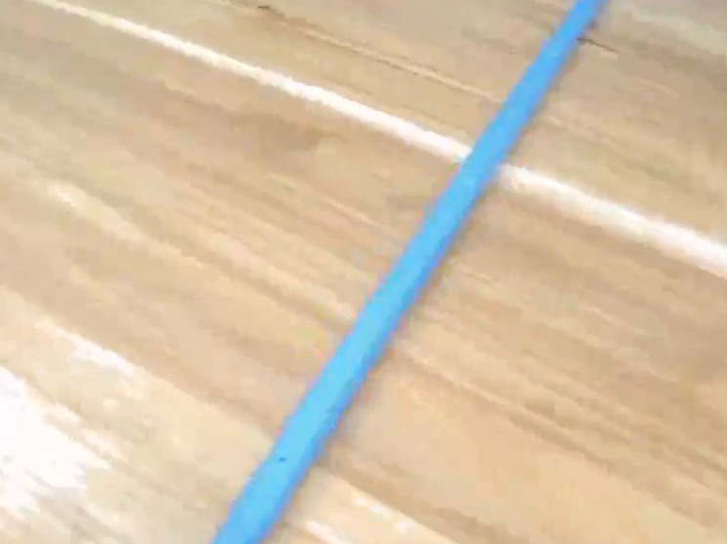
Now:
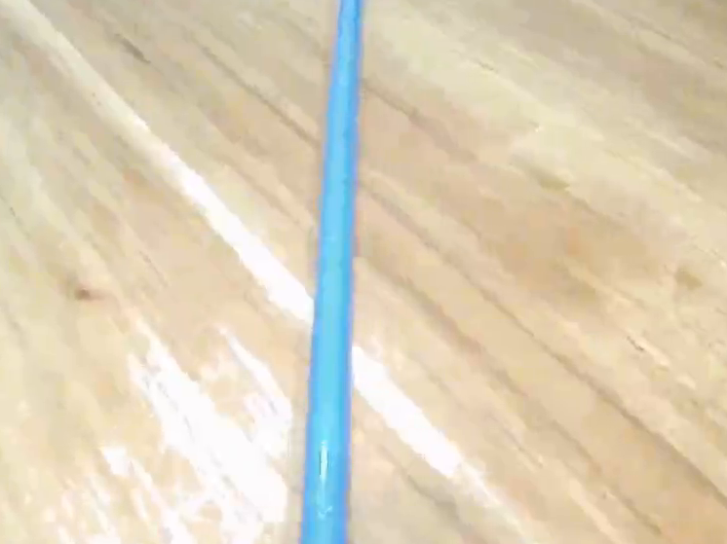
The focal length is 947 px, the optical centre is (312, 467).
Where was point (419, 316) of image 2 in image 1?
out of view
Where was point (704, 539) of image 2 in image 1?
out of view
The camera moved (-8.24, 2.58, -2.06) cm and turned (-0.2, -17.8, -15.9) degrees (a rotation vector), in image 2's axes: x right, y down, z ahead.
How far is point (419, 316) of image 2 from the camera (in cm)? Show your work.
In image 1: out of view, so can't triangulate
Depth by eye ≈ 17.2 cm
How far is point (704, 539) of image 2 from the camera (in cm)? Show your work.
In image 1: out of view, so can't triangulate
Depth by eye ≈ 13.7 cm
